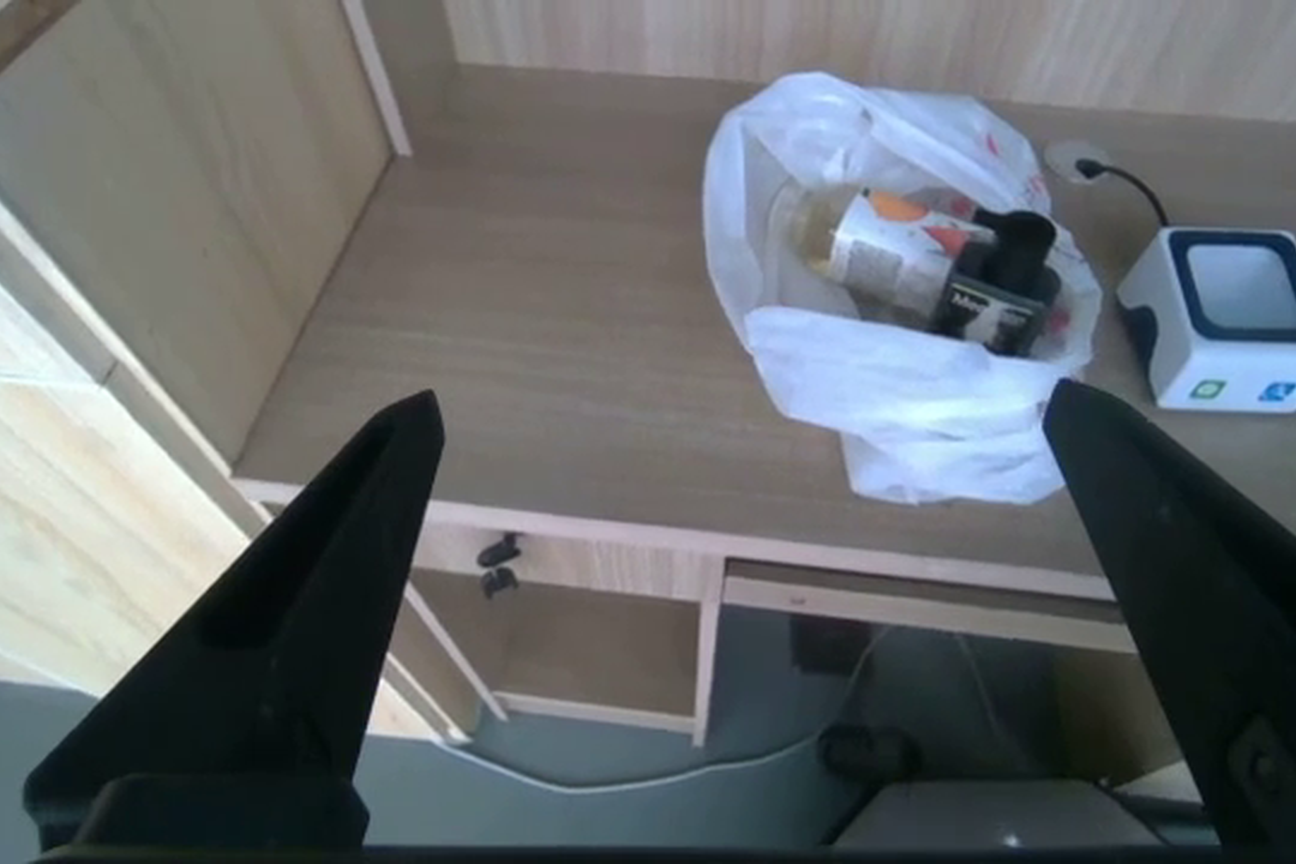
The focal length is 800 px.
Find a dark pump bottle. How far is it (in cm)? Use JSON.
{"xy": [999, 284], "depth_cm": 46.4}
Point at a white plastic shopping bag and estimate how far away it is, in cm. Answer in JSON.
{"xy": [932, 404], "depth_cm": 40.4}
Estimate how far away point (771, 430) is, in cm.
52.7
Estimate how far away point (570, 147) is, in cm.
69.5
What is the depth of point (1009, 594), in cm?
57.0
